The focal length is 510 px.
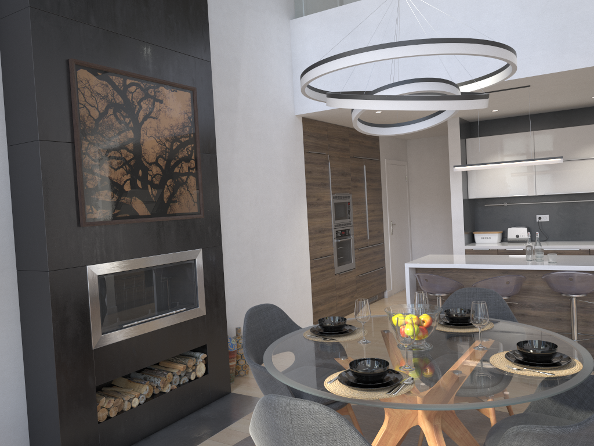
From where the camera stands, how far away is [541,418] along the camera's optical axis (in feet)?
7.52

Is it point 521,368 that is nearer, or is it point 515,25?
point 521,368

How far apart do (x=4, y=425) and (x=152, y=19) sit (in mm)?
2750

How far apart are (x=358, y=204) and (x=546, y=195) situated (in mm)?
2423

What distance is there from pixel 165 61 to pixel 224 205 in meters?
1.43

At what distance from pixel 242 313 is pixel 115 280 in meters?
1.79

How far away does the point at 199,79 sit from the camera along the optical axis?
3983 mm

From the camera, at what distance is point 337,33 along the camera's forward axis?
5425 millimetres

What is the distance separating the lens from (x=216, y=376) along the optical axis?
4.06 meters

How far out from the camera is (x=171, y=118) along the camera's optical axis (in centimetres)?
370

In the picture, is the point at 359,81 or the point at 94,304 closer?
the point at 94,304

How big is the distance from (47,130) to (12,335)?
1215mm

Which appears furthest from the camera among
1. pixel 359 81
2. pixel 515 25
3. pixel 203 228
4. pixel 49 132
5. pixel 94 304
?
pixel 359 81

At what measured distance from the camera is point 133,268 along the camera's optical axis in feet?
11.1

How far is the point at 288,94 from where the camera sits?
566 centimetres

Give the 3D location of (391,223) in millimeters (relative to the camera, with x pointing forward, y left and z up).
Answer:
(8099, -1484, -14)

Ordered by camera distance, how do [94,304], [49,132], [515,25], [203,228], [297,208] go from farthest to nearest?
1. [297,208]
2. [515,25]
3. [203,228]
4. [94,304]
5. [49,132]

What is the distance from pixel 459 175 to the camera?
6.61 meters

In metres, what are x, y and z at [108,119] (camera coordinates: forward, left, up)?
(3.24, 1.19, 0.65)

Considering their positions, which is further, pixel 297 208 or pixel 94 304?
pixel 297 208

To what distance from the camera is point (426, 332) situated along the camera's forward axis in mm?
2423

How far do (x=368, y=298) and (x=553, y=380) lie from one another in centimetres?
545

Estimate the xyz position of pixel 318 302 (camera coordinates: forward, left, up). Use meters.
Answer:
(6.09, -0.25, -0.94)
